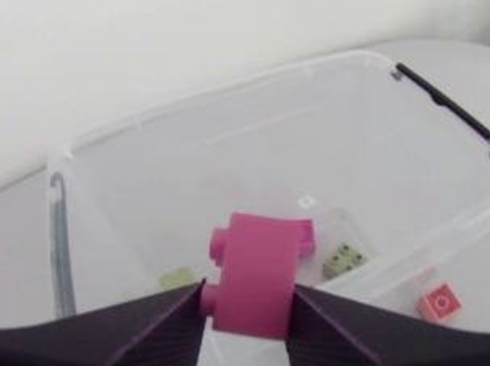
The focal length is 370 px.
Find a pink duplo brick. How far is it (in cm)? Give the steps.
Position in the image: (258, 268)
Opposite edges: (248, 336), (267, 216)
Span in pixels = sqrt((267 - 248)**2 + (336 - 216)**2) = 121 px
Real span ~ 3.4 cm
Depth = focal length * real span / span in pixels = 370 * 3.4 / 121 = 10.4 cm
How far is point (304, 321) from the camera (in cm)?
8.3
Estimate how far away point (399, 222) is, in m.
0.324
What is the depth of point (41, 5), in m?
0.367
